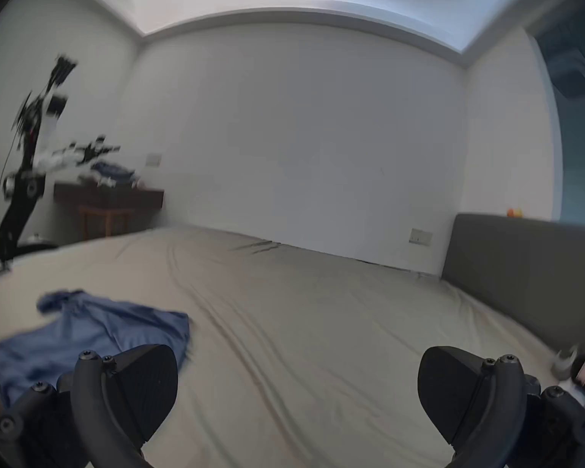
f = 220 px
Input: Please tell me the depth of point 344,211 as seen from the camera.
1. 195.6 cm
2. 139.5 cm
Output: 2
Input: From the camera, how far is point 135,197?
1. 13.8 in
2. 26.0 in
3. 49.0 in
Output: 3
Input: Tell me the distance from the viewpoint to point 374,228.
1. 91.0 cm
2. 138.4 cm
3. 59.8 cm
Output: 2
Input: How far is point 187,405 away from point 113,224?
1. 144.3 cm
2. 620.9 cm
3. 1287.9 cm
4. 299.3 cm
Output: 1
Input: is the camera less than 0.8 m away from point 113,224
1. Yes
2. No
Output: 2
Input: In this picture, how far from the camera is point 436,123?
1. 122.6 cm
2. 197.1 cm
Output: 1
